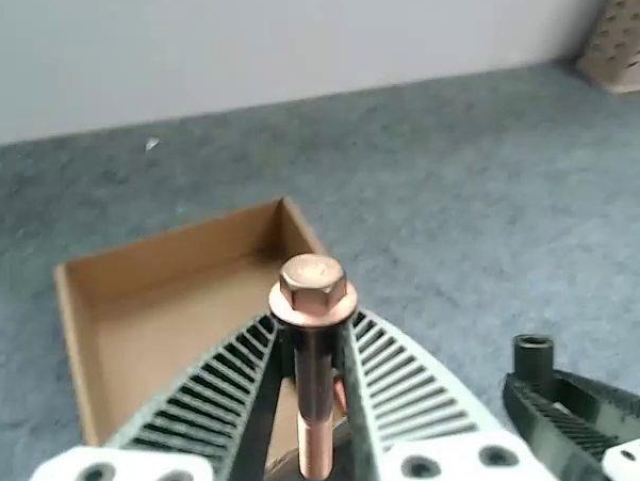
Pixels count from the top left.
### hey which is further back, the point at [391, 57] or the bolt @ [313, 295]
The point at [391, 57].

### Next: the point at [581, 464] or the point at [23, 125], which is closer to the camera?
The point at [581, 464].

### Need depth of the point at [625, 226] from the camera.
Around 41.8 cm.

